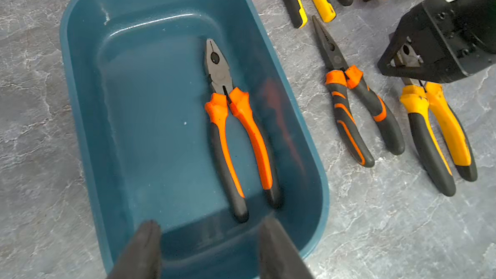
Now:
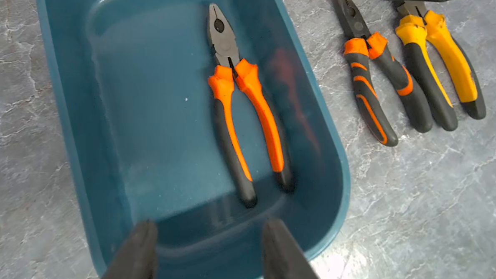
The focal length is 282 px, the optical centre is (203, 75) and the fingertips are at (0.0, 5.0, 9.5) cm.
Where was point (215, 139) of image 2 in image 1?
[211, 159]
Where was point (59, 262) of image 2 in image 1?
[66, 273]
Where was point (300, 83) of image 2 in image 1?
[286, 109]
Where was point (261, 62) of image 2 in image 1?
[252, 91]
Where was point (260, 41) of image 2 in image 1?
[251, 72]
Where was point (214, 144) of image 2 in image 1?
[210, 164]
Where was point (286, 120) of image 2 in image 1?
[274, 142]
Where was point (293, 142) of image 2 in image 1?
[280, 162]
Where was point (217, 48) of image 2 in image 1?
[213, 78]
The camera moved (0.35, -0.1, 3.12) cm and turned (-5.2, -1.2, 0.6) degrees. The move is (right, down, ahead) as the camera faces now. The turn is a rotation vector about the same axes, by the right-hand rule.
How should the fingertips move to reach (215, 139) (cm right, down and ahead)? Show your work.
In image 1: (211, 159)
Lens distortion: small
Without the rotation = (211, 159) rotated by (5.2, 1.2, -0.6) degrees = (217, 132)
Disparity in y = 132 − 139 = -7 px, too small to triangulate
Depth ≈ 24.1 cm
Right of the camera ≈ 1.0 cm
Down from the camera ≈ 5.1 cm
Offset = (right, down, depth) − fingertips = (1.0, 5.1, 24.1) − (0.0, 5.0, 9.5) = (1.0, 0.1, 14.6) cm
If I closed now, would that point be between the fingertips? no
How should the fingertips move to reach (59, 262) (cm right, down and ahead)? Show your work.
In image 1: (66, 273)
Lens distortion: small
Without the rotation = (66, 273) rotated by (5.2, 1.2, -0.6) degrees = (82, 237)
Disparity in y = 237 − 262 = -25 px
Pixels from centre = 237 − 75 = 162 px
Depth = (focal length × move down − pixels from centre × move ahead) ÷ disparity = (282 × (-0.1) − 162 × 3.12) ÷ (-25) = (-28.2 − 505.44) ÷ (-25) = -533.64 ÷ (-25) = 21.3 cm
Right of the camera ≈ -11.0 cm
Down from the camera ≈ 13.2 cm
Offset = (right, down, depth) − fingertips = (-11.0, 13.2, 21.3) − (0.0, 5.0, 9.5) = (-11.0, 8.2, 11.8) cm
If I closed now, would that point be between the fingertips? no
